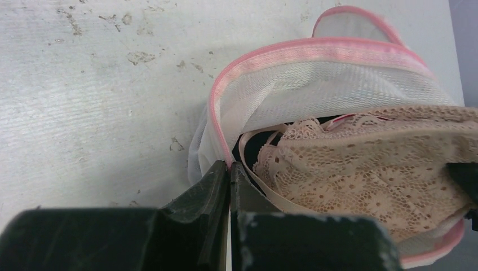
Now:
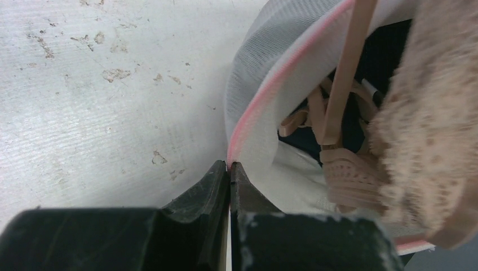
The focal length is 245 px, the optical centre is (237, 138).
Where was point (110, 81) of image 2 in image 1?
[135, 63]
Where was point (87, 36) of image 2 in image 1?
[114, 16]
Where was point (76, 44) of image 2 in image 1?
[104, 23]
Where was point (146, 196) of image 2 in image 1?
[161, 181]
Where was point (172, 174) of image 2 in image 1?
[187, 162]
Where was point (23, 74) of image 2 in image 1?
[51, 50]
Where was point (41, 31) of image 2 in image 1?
[70, 7]
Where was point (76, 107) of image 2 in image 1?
[100, 87]
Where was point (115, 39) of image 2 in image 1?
[142, 22]
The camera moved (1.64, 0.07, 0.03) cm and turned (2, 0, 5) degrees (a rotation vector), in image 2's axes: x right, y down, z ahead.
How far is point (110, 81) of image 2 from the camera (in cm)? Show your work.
Same point in image 1: (135, 63)
Lens distortion: small
Without the rotation = (135, 63) rotated by (-2, 0, -5) degrees = (130, 81)
Shift in x = 130 - 110 = 20 px
Pixels from centre = 130 - 237 = -107 px
Depth = (focal length * move right - pixels from centre * move ahead) / shift = (245 * 1.64 - (-107) * 0.03) / 20 = (401.8 - (-3.21)) / 20 = 405.01 / 20 = 20.3 cm
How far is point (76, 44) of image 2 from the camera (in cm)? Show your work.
Same point in image 1: (104, 23)
Lens distortion: small
Without the rotation = (104, 23) rotated by (-2, 0, -5) degrees = (97, 45)
Shift in x = 97 - 76 = 21 px
Pixels from centre = 97 - 237 = -140 px
Depth = (focal length * move right - pixels from centre * move ahead) / shift = (245 * 1.64 - (-140) * 0.03) / 21 = (401.8 - (-4.2)) / 21 = 406 / 21 = 19.3 cm
